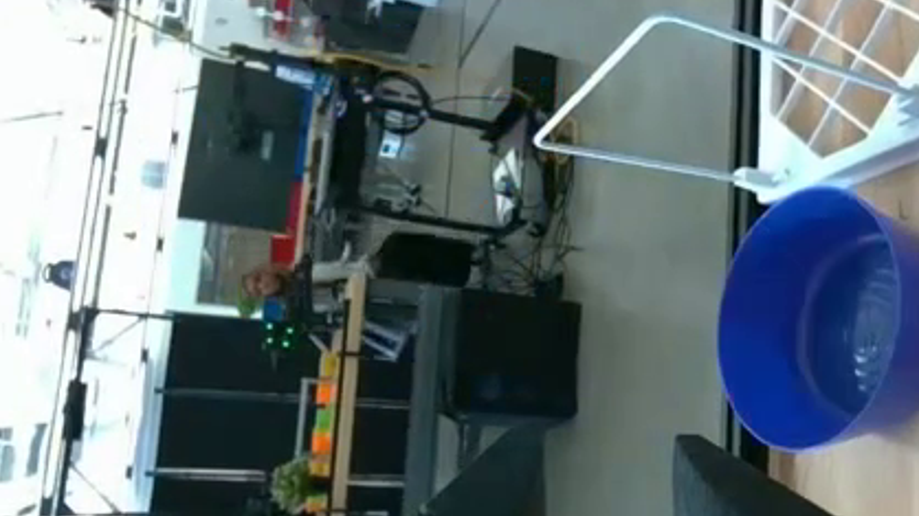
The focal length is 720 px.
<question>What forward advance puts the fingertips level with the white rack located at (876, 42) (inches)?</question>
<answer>Depth-wise, along the approach, the white rack located at (876, 42) lies in front of the fingers by 10.6 in.</answer>
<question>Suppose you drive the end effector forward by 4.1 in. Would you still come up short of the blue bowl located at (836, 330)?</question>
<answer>Yes.</answer>
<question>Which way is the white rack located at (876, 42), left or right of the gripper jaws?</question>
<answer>Measured against the claw, the white rack located at (876, 42) lies right.</answer>
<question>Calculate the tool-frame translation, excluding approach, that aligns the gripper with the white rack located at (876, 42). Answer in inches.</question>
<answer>The sideways and vertical offset from the gripper's axis to the white rack located at (876, 42) is 5.7 in to the right and 2.9 in up.</answer>
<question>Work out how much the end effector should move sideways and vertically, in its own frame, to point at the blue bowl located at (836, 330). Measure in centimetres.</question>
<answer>The alignment correction needed for the blue bowl located at (836, 330) in the tool frame is 13.4 cm to the right and 6.2 cm down.</answer>
